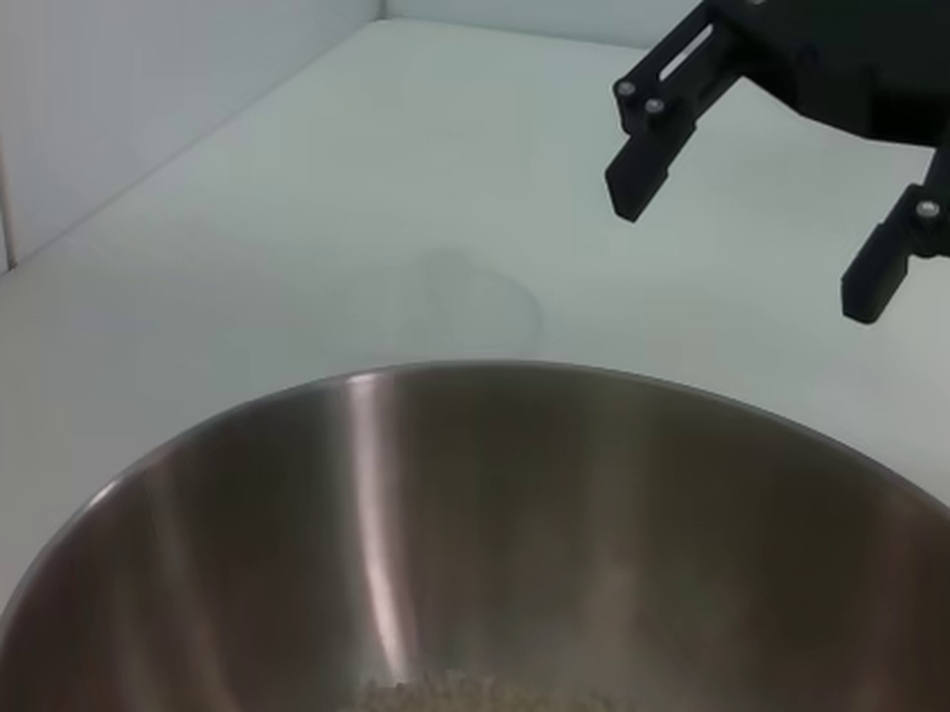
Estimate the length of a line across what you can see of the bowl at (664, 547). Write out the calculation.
True size ≈ 8.8 cm
Opposite edges: (522, 366), (522, 684)
Size in pixels = 684 - 366 = 318 px
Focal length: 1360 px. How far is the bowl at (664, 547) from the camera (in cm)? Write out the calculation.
Depth = focal length * true size / size in pixels = 1360 * 8.8 / 318 = 37.6 cm
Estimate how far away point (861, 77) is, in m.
0.35
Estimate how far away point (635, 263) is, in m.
0.61
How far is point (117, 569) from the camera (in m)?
0.32
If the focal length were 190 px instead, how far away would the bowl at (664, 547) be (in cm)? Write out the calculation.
Depth = focal length * true size / size in pixels = 190 * 8.8 / 318 = 5.3 cm
